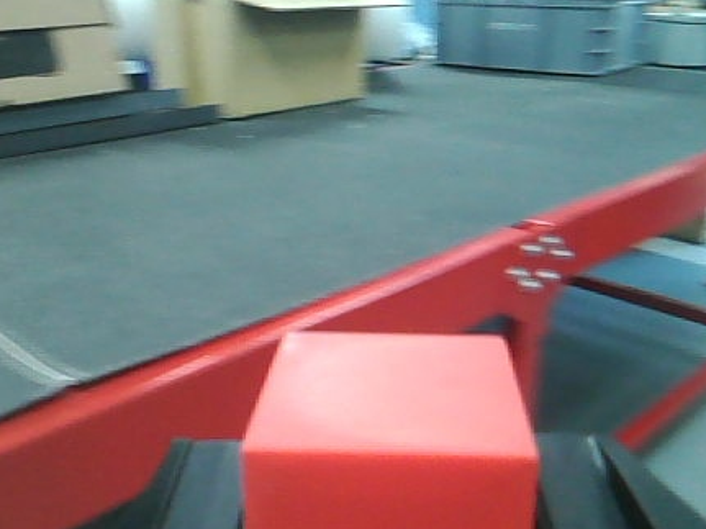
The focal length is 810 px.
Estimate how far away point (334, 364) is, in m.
0.112
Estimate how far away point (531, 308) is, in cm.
108.7
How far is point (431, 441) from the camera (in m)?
0.095
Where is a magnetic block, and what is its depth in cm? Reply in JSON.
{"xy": [389, 452], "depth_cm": 9.3}
